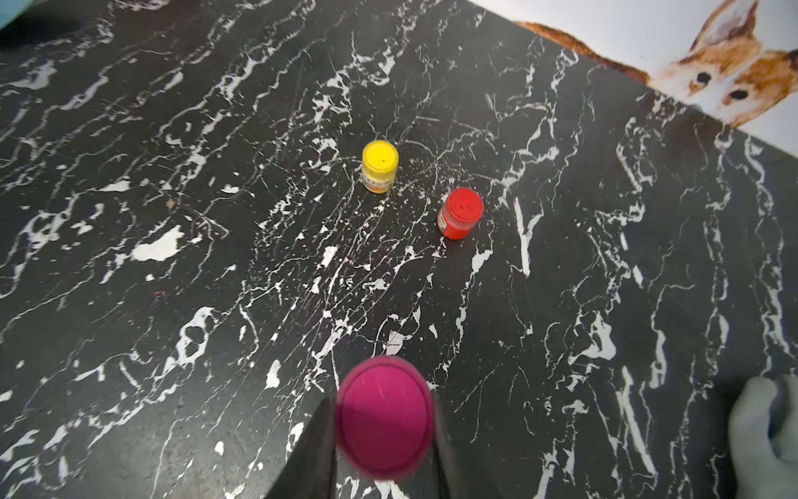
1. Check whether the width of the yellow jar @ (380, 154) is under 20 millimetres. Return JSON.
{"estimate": false}
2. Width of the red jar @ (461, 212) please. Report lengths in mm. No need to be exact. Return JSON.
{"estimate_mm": 32}
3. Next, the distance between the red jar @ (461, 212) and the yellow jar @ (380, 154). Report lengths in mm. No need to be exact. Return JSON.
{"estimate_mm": 87}
